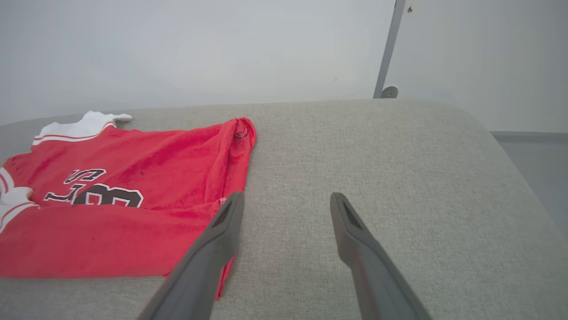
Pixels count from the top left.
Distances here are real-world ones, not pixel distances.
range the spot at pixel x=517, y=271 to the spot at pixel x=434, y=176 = 120 mm
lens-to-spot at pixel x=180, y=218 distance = 237 mm
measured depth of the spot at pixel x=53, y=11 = 445 mm
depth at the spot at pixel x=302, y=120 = 361 mm
